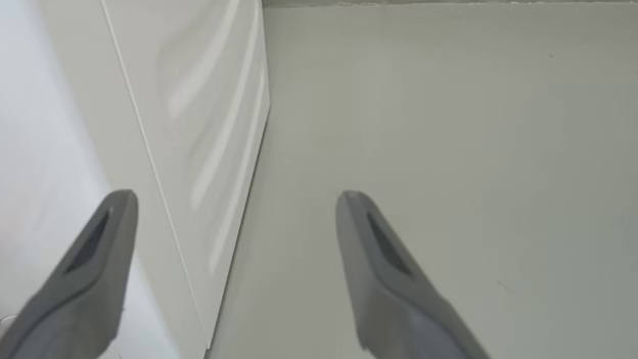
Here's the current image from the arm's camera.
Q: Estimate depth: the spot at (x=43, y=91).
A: 0.186 meters.
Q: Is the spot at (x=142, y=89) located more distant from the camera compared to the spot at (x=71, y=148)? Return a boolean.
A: True
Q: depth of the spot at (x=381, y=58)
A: 0.771 meters.
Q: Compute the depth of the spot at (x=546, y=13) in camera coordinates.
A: 0.852 meters.
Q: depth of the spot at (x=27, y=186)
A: 0.231 meters.
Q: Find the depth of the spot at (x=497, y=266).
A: 0.517 meters.
